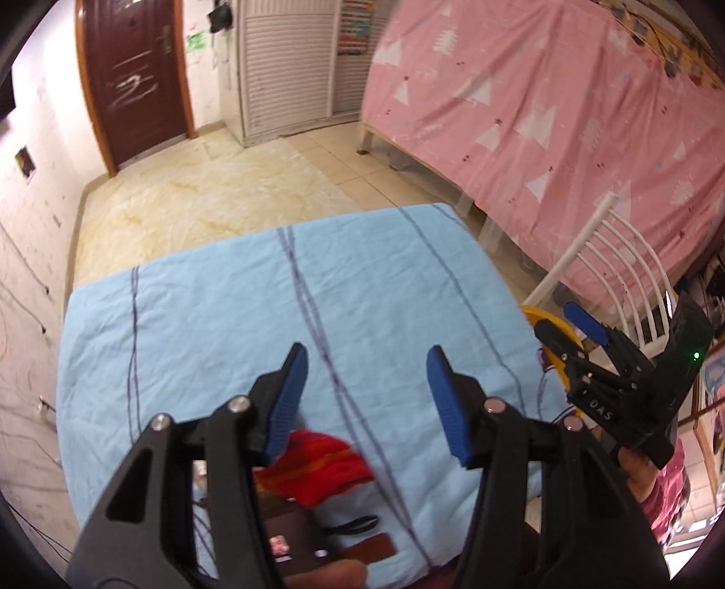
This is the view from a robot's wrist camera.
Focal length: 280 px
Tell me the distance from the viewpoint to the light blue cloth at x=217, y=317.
~25.2 cm
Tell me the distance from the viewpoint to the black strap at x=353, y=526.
~15.7 cm
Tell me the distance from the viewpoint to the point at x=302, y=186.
~158.1 cm
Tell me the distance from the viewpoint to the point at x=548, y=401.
~24.2 cm
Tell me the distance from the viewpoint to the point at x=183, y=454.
~6.0 cm
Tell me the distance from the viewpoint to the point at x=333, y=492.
~14.2 cm
